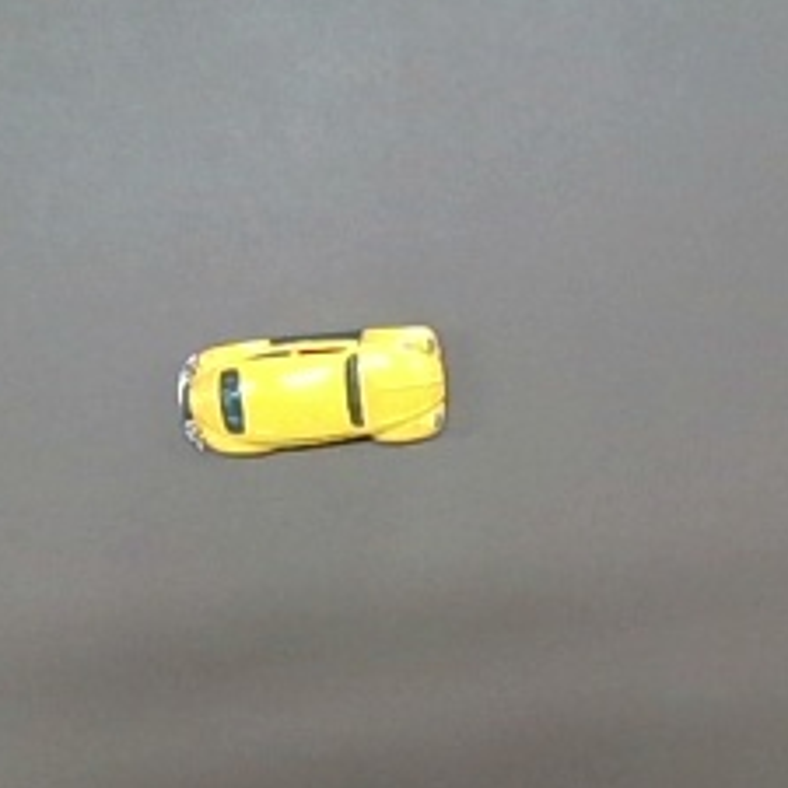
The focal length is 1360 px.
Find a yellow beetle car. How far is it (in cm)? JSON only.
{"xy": [348, 386], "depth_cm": 55.3}
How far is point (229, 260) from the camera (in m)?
0.566
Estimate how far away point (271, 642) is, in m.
0.591
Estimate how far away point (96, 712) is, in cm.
59.4
